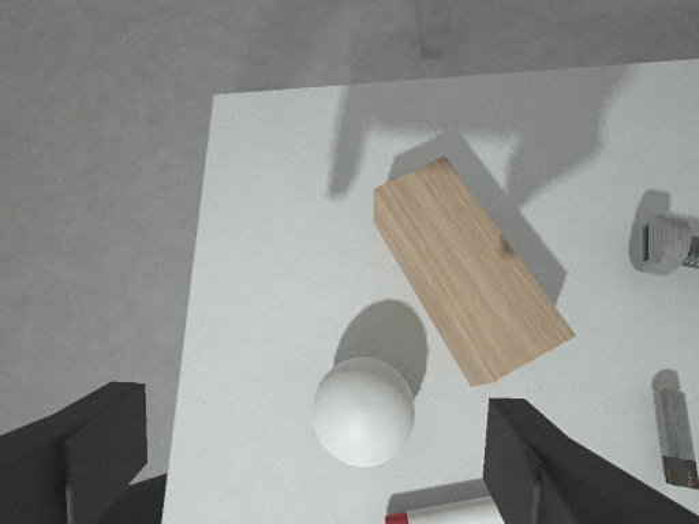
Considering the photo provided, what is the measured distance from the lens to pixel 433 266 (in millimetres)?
219

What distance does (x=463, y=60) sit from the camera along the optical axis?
50.76 inches

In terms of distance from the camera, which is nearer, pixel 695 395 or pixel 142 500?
pixel 695 395

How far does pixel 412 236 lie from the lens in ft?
0.743

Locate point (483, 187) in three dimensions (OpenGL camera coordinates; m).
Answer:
(0.103, 0.057, -0.290)

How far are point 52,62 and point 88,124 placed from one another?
36.9 centimetres

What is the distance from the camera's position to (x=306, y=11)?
1422 mm

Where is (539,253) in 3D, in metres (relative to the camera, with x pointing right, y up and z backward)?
(0.135, 0.006, -0.268)

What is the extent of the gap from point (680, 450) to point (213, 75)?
1.510 meters

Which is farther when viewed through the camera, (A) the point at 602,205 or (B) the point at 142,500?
(B) the point at 142,500

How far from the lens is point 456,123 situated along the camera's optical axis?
1.025ft

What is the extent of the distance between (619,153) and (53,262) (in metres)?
1.352

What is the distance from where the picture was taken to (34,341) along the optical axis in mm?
1029

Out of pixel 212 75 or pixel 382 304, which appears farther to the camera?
pixel 212 75

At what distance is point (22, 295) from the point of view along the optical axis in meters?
1.080

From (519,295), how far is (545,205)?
0.107 metres

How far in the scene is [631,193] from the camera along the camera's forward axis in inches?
11.05
